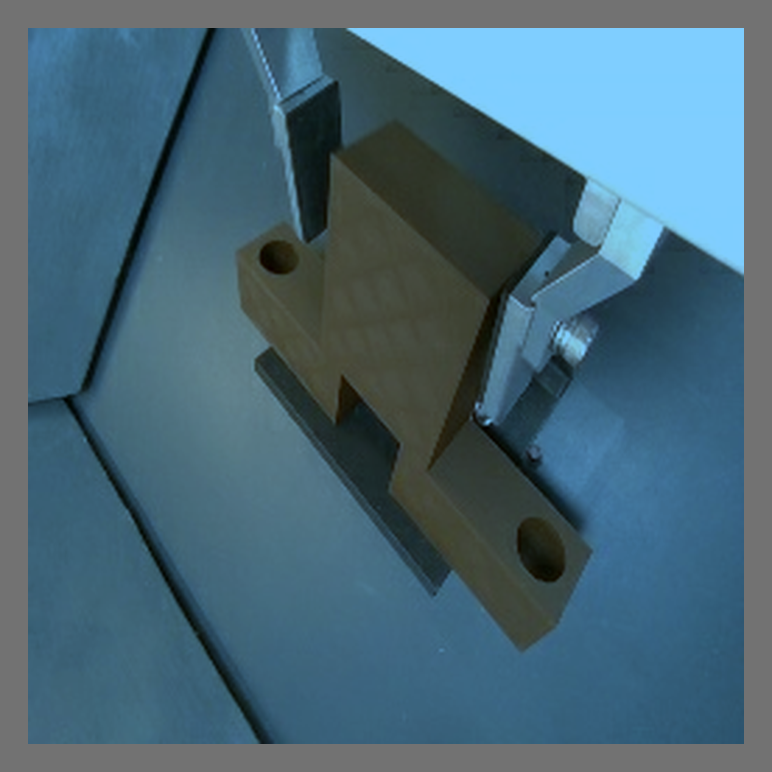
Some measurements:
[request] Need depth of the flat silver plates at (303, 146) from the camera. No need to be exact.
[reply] 14 cm
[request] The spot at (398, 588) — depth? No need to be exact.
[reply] 23 cm
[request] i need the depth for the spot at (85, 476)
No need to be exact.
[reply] 32 cm
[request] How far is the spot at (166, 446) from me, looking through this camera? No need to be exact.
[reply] 30 cm
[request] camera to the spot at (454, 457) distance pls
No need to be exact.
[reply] 17 cm
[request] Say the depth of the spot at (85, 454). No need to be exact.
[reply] 32 cm
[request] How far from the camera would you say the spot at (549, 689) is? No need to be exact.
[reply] 20 cm
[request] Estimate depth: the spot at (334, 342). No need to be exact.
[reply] 18 cm
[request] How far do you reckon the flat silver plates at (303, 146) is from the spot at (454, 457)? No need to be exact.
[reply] 10 cm
